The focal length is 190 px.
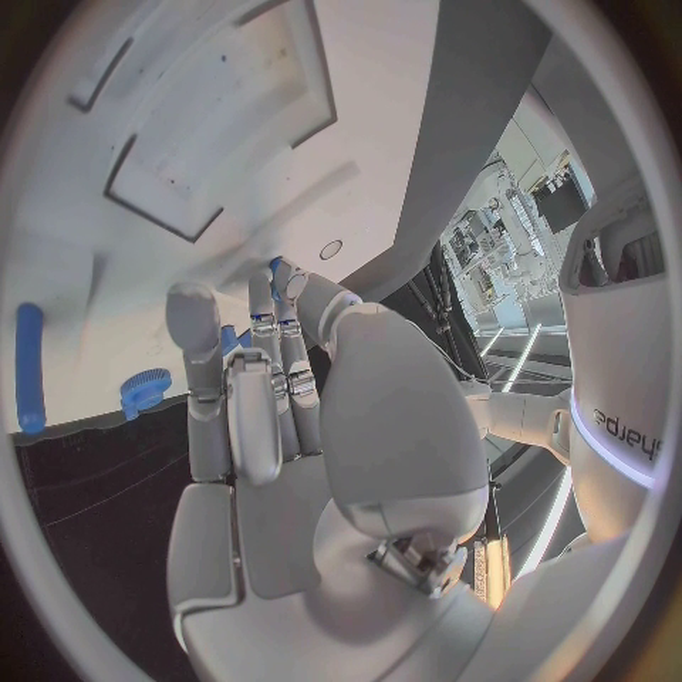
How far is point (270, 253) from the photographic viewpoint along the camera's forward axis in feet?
0.40

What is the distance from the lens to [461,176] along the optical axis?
16.7 cm

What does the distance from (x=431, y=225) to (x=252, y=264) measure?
278 millimetres

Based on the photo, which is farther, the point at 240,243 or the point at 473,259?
the point at 473,259

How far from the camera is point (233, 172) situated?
1.97 inches

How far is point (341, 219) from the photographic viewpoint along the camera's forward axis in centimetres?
13.8

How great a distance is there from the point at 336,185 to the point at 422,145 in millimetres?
72

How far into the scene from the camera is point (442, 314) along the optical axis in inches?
25.07

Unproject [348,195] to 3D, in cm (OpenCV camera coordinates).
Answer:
(1.0, -7.9, 11.7)

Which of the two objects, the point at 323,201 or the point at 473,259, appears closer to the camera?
the point at 323,201

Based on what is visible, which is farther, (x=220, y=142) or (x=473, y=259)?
(x=473, y=259)

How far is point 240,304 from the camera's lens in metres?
0.15

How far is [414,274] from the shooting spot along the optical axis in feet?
1.97

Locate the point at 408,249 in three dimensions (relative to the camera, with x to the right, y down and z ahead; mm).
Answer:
(133, -131, 316)

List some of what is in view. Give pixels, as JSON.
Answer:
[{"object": "gear", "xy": [141, 388]}, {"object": "blue peg", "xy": [29, 367]}]

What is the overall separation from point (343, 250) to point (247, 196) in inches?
4.76

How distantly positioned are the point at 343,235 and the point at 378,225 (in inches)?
1.87

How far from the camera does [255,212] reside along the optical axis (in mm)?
85
